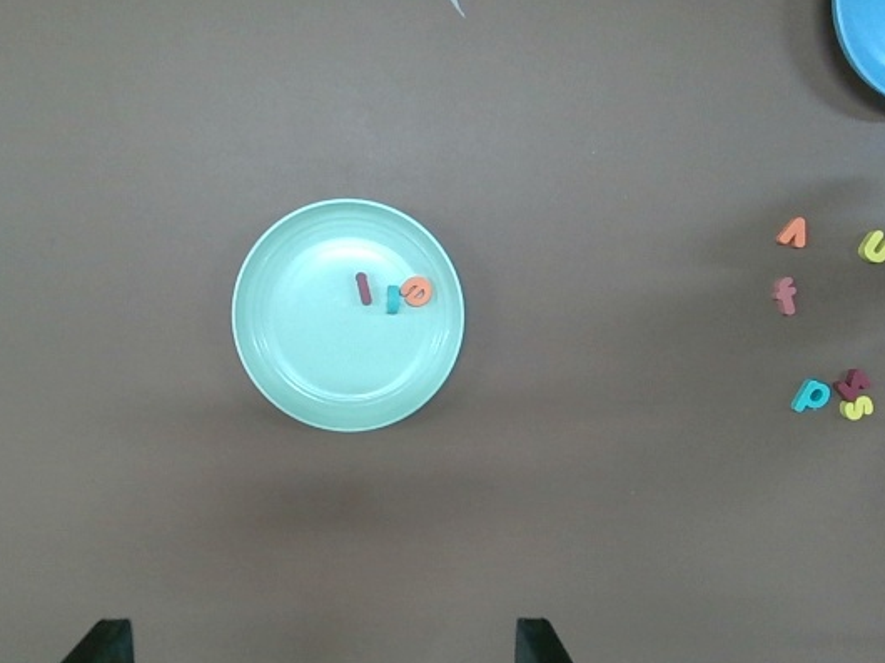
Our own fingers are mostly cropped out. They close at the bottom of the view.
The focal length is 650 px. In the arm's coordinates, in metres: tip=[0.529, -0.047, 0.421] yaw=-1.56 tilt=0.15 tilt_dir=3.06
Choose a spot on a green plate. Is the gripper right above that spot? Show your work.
Green plate: at (346, 364)
Where the gripper would land: (362, 348)
Offset right in the picture ≈ -0.014 m
Offset up in the picture ≈ -0.015 m
Picture right, in the arm's axes = (cos(yaw), sin(yaw)) = (cos(-1.56), sin(-1.56)) = (0.011, -1.000)
Picture up, in the arm's axes = (-sin(yaw), cos(yaw)) = (1.000, 0.011)
Move = offset right * picture right + offset up * picture up = -0.014 * (0.011, -1.000) + (-0.015) * (1.000, 0.011) = (-0.015, 0.014) m
Target = tip + move = (0.529, -0.047) + (-0.015, 0.014) = (0.514, -0.033) m
Length of the move = sqrt((-0.015)^2 + 0.014^2) = 0.021 m
Lined up (within 0.02 m)? 0.021 >= 0.02, so no
